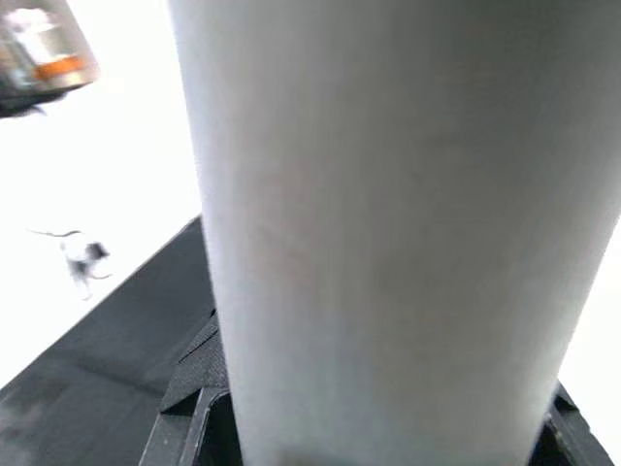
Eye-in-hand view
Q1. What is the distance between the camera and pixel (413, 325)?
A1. 45 millimeters

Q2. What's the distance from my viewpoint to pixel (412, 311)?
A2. 44 millimeters

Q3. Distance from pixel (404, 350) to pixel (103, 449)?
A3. 338 millimeters

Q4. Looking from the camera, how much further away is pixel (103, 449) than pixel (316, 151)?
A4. 258 millimeters

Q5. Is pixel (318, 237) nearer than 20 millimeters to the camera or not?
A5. Nope

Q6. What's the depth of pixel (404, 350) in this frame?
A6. 46 millimeters

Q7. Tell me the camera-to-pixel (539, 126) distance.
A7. 36 millimeters

